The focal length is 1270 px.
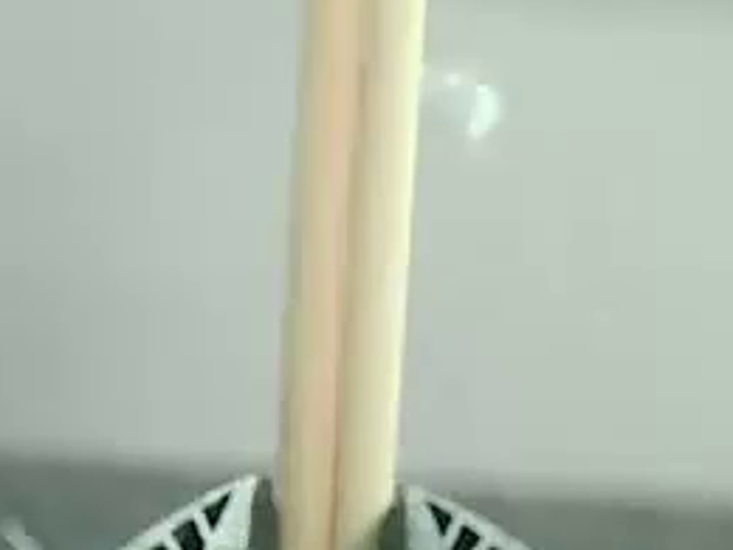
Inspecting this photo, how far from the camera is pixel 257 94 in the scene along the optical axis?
16.29 inches

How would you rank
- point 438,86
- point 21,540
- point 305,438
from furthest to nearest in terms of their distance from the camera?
point 21,540 → point 438,86 → point 305,438

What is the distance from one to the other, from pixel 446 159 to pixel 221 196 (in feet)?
0.259

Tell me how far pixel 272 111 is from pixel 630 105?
0.382ft

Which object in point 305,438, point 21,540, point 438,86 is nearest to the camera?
point 305,438

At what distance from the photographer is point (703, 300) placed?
0.451m

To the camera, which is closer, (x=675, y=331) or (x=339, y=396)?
(x=339, y=396)

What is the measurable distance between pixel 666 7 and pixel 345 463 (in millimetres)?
298

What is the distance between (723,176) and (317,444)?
0.327 metres

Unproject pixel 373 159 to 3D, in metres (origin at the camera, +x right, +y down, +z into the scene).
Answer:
(0.001, -0.011, 0.118)

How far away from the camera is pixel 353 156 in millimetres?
119

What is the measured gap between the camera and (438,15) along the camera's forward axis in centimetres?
39.1

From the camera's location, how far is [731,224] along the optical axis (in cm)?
43.2

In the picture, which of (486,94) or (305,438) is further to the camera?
(486,94)

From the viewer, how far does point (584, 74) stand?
402mm

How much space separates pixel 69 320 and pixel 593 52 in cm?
21.6

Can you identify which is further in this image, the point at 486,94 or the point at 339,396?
the point at 486,94

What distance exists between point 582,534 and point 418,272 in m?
0.130

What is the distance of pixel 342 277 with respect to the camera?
12.0 centimetres

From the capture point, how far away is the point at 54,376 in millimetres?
492

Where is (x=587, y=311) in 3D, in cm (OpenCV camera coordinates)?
(8.0, 1.3, 45.6)

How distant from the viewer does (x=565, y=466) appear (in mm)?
500

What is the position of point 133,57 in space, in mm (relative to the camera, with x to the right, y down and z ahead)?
(-74, -69, 408)
